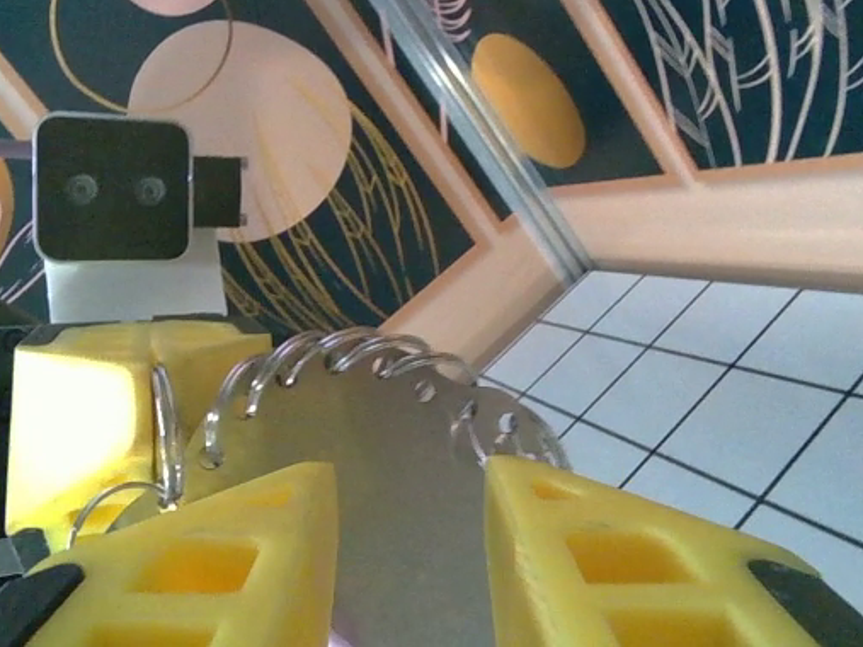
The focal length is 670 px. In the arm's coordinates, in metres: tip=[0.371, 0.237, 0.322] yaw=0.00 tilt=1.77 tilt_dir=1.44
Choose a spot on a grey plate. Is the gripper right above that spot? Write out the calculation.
Grey plate: pixel (397, 426)
Spot straight below the gripper: below the picture
Error right in the picture ≈ -0.007 m
Error up in the picture ≈ 0.037 m
Picture right, in the arm's axes = (cos(yaw), sin(yaw)) = (cos(0.00), sin(0.00)) = (1.000, 0.000)
Picture up, in the arm's axes = (-sin(yaw), cos(yaw)) = (0.000, 1.000)
Move = error right * picture right + error up * picture up = -0.007 * (1.000, 0.000) + 0.037 * (0.000, 1.000) = (-0.007, 0.037) m
Target = tip + move = (0.371, 0.237) + (-0.007, 0.037) = (0.364, 0.274) m
Distance to move = sqrt((-0.007)^2 + 0.037^2) = 0.038 m
Lined up (within 0.02 m)? 0.038 >= 0.02, so no
